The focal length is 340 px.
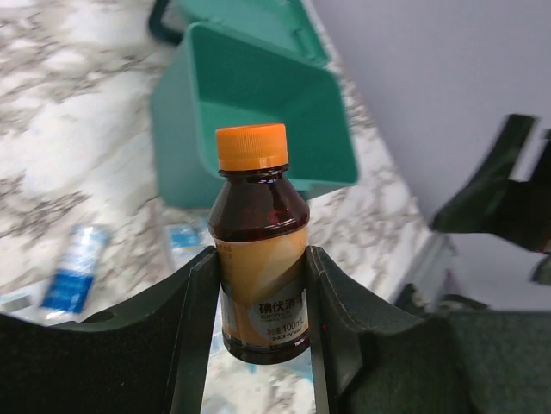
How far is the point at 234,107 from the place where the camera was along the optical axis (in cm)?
47.4

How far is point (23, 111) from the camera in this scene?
31.7 cm

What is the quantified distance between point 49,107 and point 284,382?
0.41m

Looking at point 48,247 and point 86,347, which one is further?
point 48,247

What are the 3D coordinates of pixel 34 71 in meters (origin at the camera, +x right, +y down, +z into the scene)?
(-0.242, -0.139, 0.331)

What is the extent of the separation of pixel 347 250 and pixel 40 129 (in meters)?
0.44

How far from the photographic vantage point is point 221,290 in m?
0.15

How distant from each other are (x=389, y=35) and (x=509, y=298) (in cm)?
61.9

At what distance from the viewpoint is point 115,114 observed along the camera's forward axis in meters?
0.37

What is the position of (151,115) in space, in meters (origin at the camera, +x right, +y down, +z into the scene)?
(-0.149, -0.113, 0.393)

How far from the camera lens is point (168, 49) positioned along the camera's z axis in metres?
0.43

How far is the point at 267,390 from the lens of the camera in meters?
0.41

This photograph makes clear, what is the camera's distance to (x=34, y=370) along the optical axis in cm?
3.6

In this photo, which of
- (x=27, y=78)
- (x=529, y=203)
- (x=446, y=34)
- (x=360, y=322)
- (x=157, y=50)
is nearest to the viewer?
(x=360, y=322)

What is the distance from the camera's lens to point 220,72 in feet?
1.30

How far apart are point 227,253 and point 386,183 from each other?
601 mm

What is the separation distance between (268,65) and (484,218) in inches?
11.21

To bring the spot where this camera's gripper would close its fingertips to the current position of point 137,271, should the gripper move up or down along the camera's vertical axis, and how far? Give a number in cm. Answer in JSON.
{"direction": "down", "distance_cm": 4.3}

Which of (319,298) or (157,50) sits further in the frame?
(157,50)

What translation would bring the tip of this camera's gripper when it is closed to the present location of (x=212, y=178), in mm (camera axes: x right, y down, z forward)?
(-51, -47, 146)

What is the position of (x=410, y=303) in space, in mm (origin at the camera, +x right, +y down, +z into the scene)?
(242, 168, 617)

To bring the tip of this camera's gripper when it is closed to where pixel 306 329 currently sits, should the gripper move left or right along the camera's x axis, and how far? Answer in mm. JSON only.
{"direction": "right", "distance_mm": 20}

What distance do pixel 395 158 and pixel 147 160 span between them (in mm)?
558

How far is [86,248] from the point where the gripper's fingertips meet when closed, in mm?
218

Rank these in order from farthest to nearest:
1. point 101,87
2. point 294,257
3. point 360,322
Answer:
point 101,87
point 294,257
point 360,322

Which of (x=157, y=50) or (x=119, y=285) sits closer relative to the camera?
(x=119, y=285)

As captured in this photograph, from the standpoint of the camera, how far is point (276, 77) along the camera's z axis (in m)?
0.43
